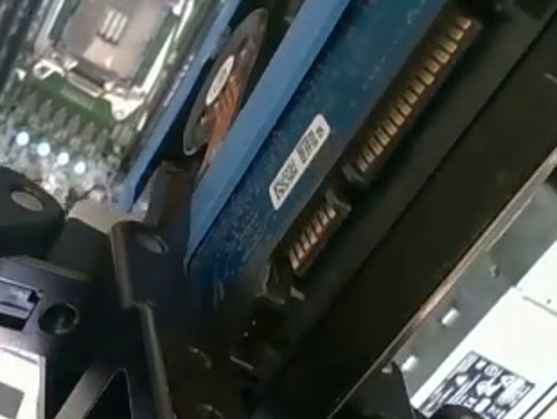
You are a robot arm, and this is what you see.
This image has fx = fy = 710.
Distance between the disk near x=358, y=142 and point x=128, y=351 please
Answer: 4.3 centimetres
Okay, the disk near x=358, y=142 versus point x=135, y=26: which one's closer to the camera?
Answer: the disk near x=358, y=142
Which one is farther, camera-wise: point x=336, y=47 or point x=92, y=67?
Answer: point x=92, y=67
If I'm looking through this camera, how far away is point x=306, y=241?
Answer: 10.7 centimetres
